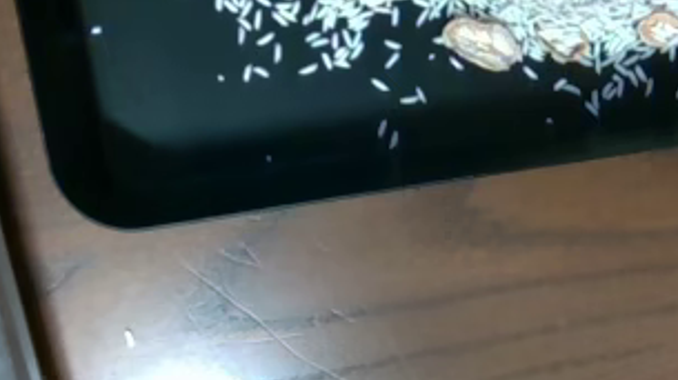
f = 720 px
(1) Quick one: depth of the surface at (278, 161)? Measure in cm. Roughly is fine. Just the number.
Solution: 27
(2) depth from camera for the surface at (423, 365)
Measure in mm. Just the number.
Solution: 283
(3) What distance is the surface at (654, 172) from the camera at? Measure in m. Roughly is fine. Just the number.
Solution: 0.28
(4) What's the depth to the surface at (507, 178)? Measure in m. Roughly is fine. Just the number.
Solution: 0.28
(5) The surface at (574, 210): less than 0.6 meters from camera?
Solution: yes
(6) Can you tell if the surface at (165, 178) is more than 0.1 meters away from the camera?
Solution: yes
